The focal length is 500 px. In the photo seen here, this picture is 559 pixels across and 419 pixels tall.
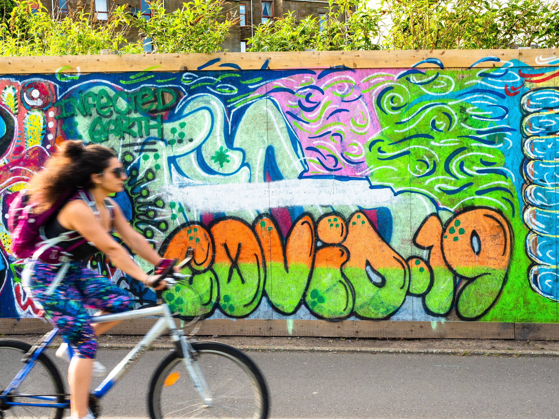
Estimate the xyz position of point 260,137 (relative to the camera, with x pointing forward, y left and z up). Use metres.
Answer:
(5.25, 0.19, 0.75)

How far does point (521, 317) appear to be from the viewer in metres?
5.13

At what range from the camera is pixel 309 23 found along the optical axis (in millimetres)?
6082

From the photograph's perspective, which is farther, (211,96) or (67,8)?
(67,8)

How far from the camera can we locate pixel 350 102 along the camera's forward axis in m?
5.21

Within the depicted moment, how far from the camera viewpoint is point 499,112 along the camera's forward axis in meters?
5.07

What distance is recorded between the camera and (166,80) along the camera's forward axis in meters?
5.27

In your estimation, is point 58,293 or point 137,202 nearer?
point 58,293

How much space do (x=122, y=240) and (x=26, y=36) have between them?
4280mm

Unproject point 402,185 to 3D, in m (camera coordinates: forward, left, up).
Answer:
(5.18, -1.26, 0.24)

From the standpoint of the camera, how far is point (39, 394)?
2.88 m

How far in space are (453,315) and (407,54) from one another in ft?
8.84

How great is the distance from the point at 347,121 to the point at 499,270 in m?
2.17

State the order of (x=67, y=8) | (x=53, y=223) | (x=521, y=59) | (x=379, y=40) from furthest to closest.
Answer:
1. (x=67, y=8)
2. (x=379, y=40)
3. (x=521, y=59)
4. (x=53, y=223)

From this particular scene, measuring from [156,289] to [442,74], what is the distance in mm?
3845

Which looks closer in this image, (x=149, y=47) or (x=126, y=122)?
(x=126, y=122)

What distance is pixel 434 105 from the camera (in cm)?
513

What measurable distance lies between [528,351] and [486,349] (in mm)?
376

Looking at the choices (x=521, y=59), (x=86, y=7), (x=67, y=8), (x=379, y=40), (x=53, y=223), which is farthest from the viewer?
(x=86, y=7)

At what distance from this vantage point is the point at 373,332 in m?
5.25

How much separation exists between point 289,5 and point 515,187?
30857 millimetres

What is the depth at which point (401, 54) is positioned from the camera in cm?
509

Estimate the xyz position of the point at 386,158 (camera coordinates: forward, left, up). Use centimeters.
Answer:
(518, -110, 53)
